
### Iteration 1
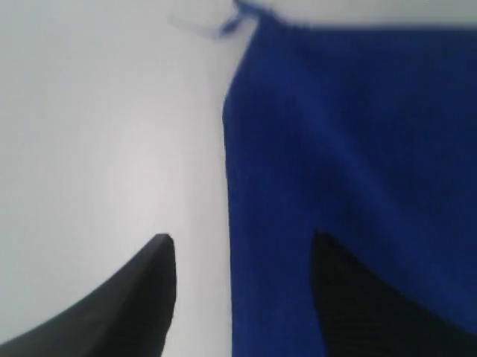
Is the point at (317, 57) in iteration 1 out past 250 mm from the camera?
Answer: No.

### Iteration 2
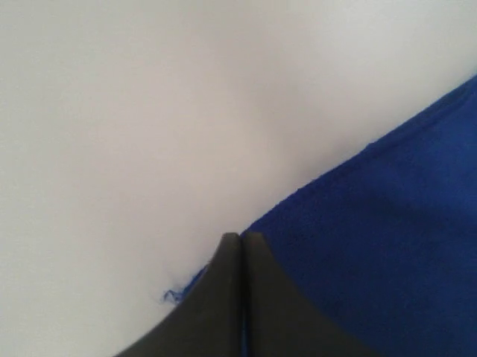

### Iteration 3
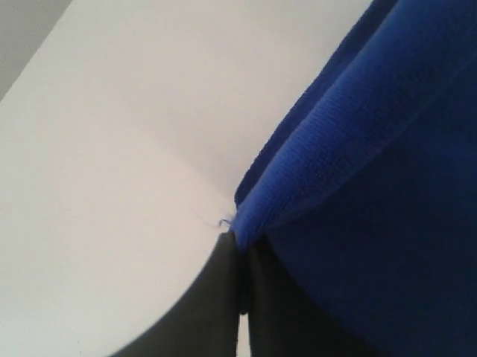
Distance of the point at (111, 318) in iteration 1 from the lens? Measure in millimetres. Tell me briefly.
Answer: Approximately 71 mm.
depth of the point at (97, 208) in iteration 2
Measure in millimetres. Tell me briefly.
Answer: Roughly 179 mm.
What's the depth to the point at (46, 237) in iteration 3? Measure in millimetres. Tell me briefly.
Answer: That's 282 mm.
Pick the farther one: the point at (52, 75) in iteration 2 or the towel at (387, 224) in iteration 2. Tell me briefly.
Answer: The point at (52, 75) in iteration 2 is further.
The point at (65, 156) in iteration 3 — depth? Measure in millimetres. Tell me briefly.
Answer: 296 mm from the camera.
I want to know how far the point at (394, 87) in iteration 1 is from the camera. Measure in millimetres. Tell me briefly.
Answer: Somewhere near 176 mm.
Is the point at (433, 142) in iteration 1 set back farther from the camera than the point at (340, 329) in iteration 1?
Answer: Yes.
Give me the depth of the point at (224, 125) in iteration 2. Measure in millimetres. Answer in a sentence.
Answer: The camera is 193 mm from the point at (224, 125) in iteration 2.
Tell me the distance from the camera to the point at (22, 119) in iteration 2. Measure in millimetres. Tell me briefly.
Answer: It's 195 mm away.
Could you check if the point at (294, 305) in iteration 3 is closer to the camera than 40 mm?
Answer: No.
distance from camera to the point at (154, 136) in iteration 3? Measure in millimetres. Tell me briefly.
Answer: About 259 mm from the camera.
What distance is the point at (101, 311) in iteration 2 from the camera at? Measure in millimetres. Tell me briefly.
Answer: Roughly 166 mm.
